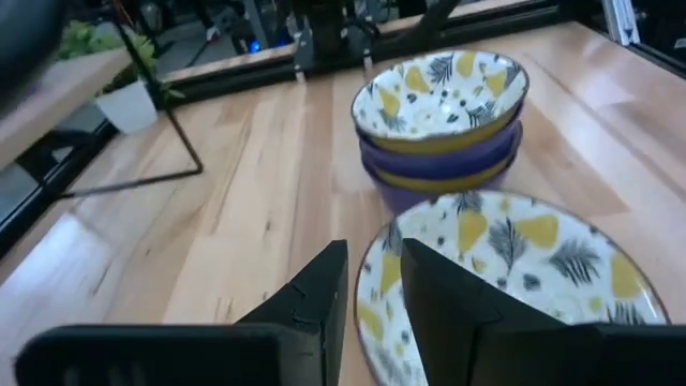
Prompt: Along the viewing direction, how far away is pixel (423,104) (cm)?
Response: Maybe 29.7 cm.

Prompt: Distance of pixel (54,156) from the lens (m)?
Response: I'd say 0.483 m.

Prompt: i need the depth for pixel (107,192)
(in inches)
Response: Somewhere near 16.6 in.

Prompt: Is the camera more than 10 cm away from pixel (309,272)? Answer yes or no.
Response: No.

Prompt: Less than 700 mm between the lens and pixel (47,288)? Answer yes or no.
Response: Yes.

